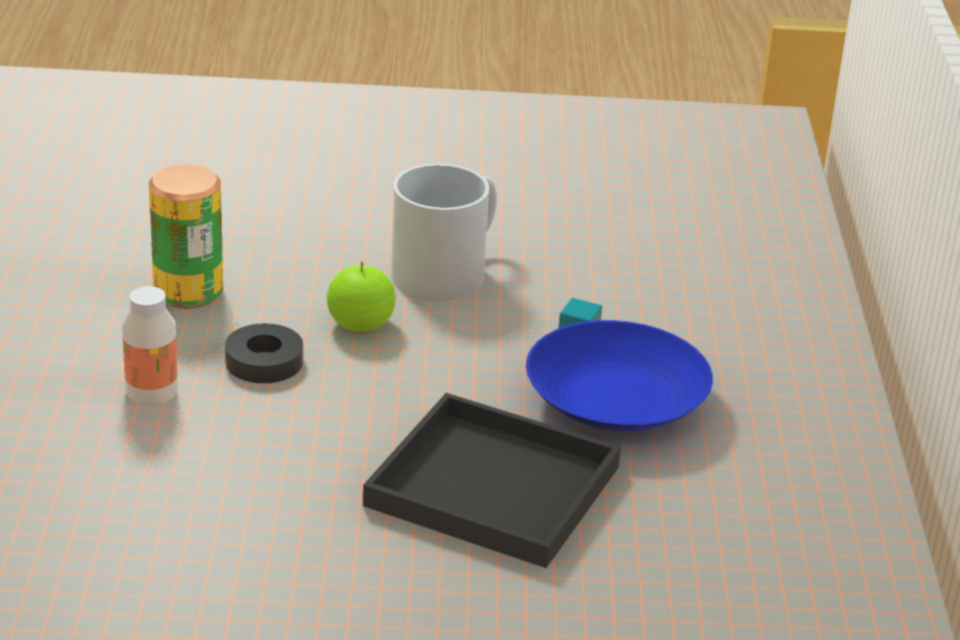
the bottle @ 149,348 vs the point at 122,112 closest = the bottle @ 149,348
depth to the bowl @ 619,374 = 180 cm
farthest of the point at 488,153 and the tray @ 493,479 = the point at 488,153
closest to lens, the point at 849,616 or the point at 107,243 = the point at 849,616
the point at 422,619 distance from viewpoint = 151 cm
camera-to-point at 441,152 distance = 216 cm
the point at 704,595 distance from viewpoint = 155 cm
